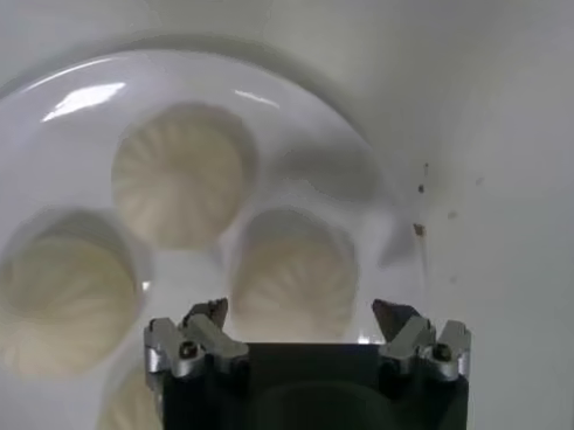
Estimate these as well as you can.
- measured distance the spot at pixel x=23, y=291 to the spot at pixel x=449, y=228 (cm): 27.9
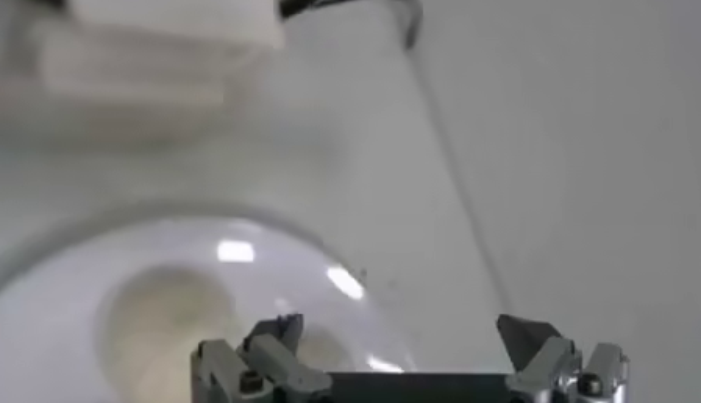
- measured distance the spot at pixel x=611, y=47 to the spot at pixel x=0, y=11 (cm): 45.4
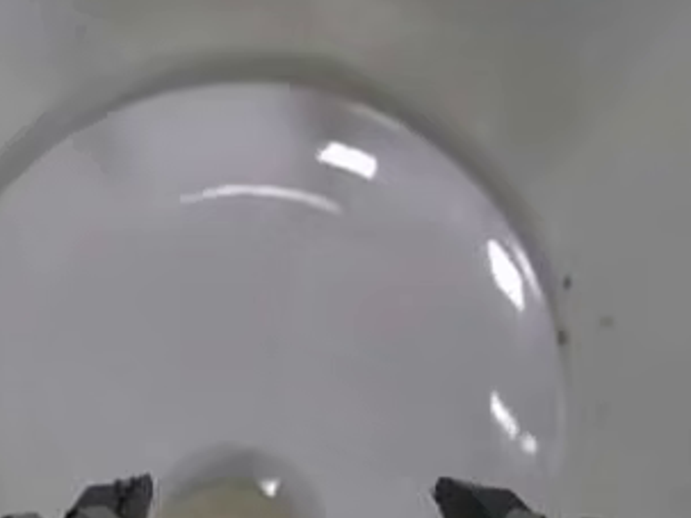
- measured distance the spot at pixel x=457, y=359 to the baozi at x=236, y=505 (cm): 13.8
